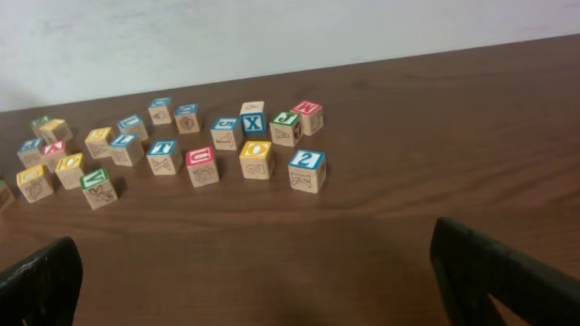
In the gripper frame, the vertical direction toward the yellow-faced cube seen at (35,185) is down.
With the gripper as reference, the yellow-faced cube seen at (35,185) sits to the left.
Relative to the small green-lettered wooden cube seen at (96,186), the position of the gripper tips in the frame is lower.
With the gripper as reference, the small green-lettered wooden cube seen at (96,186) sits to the left.
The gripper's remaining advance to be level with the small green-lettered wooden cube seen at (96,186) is 0.245 meters.
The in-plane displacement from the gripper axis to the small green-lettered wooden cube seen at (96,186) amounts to 0.163 meters to the left and 0.139 meters down.
